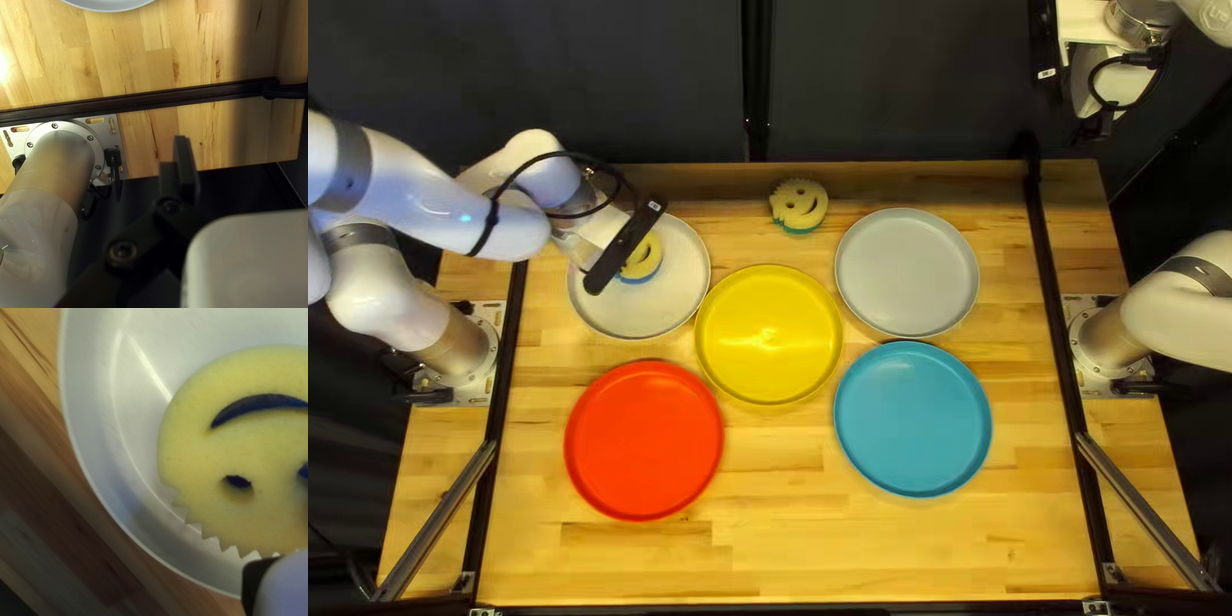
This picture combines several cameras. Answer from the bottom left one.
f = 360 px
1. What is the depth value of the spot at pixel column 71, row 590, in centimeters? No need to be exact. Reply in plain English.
From the viewpoint of this photo, the spot at pixel column 71, row 590 is 26 centimeters away.
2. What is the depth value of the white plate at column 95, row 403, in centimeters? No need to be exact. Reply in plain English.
From the viewpoint of this photo, the white plate at column 95, row 403 is 20 centimeters away.
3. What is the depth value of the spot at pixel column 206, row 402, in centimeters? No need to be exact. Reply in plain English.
From the viewpoint of this photo, the spot at pixel column 206, row 402 is 15 centimeters away.
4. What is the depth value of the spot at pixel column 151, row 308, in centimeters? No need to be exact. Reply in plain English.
From the viewpoint of this photo, the spot at pixel column 151, row 308 is 18 centimeters away.
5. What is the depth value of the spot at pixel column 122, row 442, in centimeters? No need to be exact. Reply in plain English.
From the viewpoint of this photo, the spot at pixel column 122, row 442 is 21 centimeters away.
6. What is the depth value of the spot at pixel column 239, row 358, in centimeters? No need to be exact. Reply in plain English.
From the viewpoint of this photo, the spot at pixel column 239, row 358 is 14 centimeters away.
